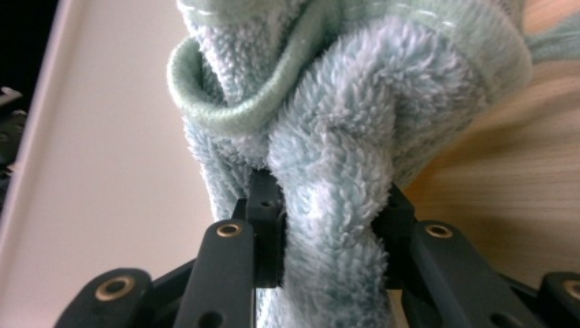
> Looking at this photo, what's the depth of the surface at x=452, y=212 in centimetres? No need to be exact. Just the number.
12
> Looking at this photo, what's the depth of the surface at x=301, y=56 in centimetres? No need to be exact. Just the number.
7
> Looking at this photo, what's the depth of the surface at x=545, y=62 in centimetres? No need to be exact. Just the number.
11
> Looking at this photo, what's the depth of the surface at x=331, y=19 in centimetres? No need to be exact. Just the number.
7
> Looking at this photo, what's the depth of the surface at x=368, y=55 in centimetres? No need to be exact. Just the number.
6
